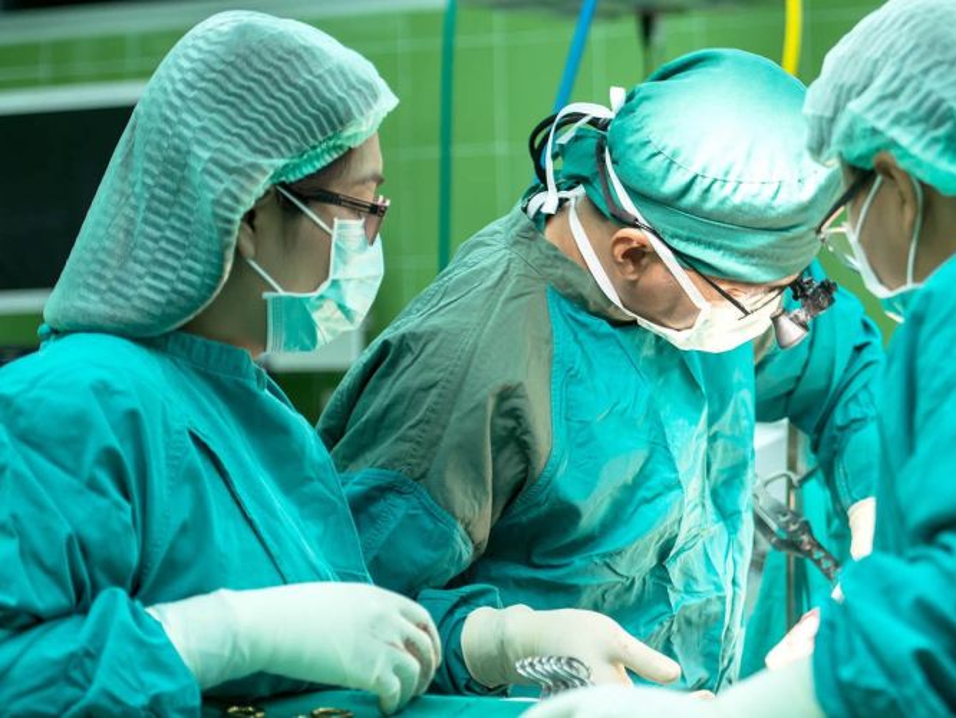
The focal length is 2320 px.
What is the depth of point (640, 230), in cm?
188.3
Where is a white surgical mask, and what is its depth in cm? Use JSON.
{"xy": [711, 315], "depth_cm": 191.0}
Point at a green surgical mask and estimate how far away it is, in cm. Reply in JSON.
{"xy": [330, 295], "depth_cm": 162.1}
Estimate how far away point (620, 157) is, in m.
1.88
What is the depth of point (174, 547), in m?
1.48
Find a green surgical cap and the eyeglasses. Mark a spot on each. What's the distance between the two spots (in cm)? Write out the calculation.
Green surgical cap: pixel (208, 167), depth ≈ 152.7 cm
Eyeglasses: pixel (349, 204), depth ≈ 162.7 cm
Offset in the image plane ≈ 7.9 cm
Depth offset = 162.7 − 152.7 = 10.0 cm
Distance = √(offset in the image plane² + depth offset²) = √(7.9² + 10.0²) = 12.7 cm
